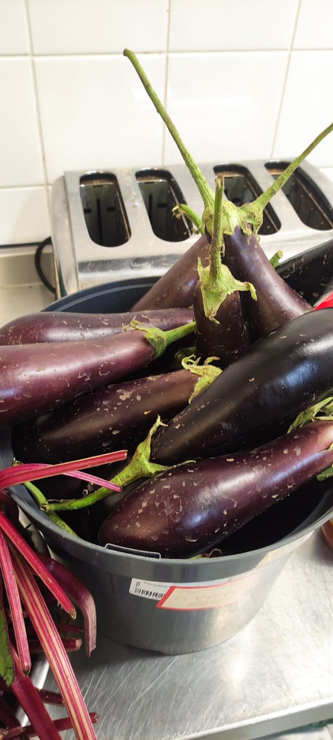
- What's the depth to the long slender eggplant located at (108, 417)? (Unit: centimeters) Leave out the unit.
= 60.5
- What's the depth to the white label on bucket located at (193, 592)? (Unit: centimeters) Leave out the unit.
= 55.9
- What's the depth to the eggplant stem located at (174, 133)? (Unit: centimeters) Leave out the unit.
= 53.2
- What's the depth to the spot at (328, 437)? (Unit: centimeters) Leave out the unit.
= 57.4
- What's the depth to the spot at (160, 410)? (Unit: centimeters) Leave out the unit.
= 61.3
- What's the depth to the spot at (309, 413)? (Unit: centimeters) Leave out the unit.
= 59.1
